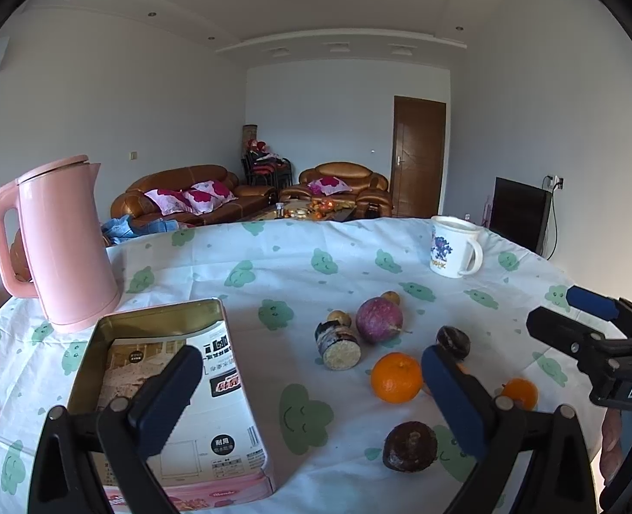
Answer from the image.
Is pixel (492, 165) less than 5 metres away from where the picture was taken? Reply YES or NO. YES
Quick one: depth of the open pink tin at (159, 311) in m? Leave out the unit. 0.24
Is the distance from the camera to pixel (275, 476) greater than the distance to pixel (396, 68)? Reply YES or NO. NO
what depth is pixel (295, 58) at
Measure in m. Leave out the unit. 3.61
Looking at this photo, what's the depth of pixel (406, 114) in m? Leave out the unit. 3.69
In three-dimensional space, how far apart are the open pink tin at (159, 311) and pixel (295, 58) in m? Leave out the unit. 4.86
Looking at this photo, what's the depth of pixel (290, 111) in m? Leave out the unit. 4.05
